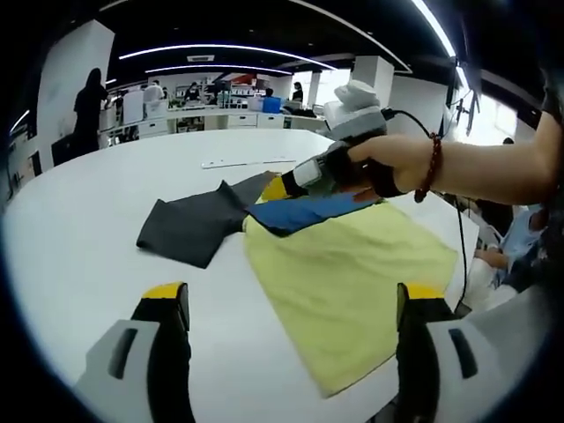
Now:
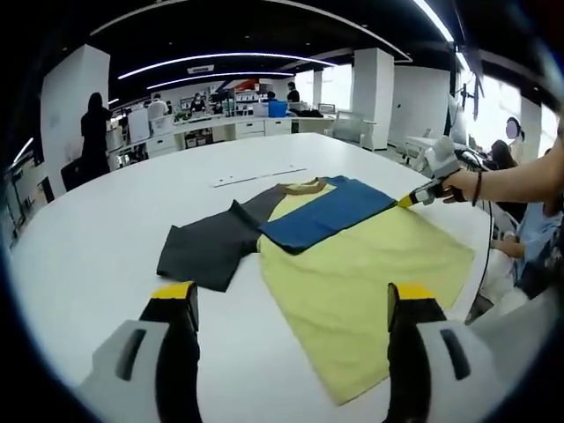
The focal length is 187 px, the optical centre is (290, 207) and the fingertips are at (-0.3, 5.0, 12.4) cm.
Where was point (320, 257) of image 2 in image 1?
[306, 242]
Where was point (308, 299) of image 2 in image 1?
[294, 281]
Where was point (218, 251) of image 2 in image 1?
[202, 228]
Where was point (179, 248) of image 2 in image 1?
[163, 222]
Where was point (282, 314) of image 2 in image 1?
[265, 294]
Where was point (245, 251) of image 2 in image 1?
[230, 229]
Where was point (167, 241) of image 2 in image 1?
[151, 213]
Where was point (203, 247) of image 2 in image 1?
[187, 222]
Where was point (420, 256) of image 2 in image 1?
[407, 251]
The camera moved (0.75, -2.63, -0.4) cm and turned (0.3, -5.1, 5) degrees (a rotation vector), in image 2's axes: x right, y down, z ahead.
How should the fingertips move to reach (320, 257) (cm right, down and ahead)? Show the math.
Match in image 1: (306, 242)
Lens distortion: too large to triangulate
Depth by eye ≈ 26.8 cm
Right of the camera ≈ 4.4 cm
Down from the camera ≈ 7.5 cm
From the fingertips = (right, down, depth) − fingertips = (4.4, 7.5, 26.8) − (-0.3, 5.0, 12.4) = (4.7, 2.5, 14.4) cm
Is that point where the fingertips would close? no
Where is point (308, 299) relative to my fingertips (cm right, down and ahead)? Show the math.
Match in image 1: (294, 281)
Lens distortion: too large to triangulate
Depth by eye ≈ 20.9 cm
Right of the camera ≈ 2.3 cm
Down from the camera ≈ 11.3 cm
From the fingertips = (right, down, depth) − fingertips = (2.3, 11.3, 20.9) − (-0.3, 5.0, 12.4) = (2.6, 6.3, 8.5) cm
Is that point where the fingertips would close? no
